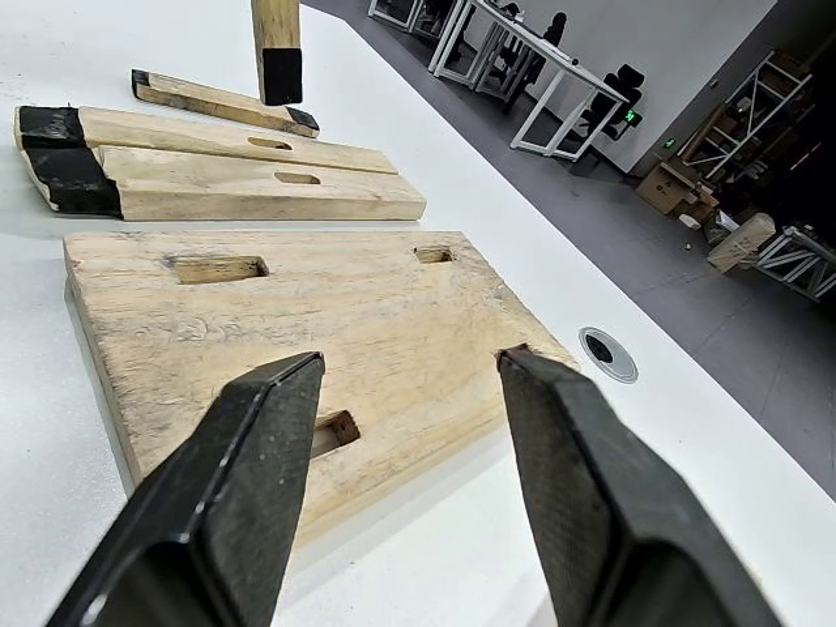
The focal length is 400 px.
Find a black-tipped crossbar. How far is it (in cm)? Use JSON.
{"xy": [274, 28], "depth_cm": 21.6}
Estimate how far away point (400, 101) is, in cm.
53.5
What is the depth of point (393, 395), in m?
0.177
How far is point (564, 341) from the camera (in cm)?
32.8
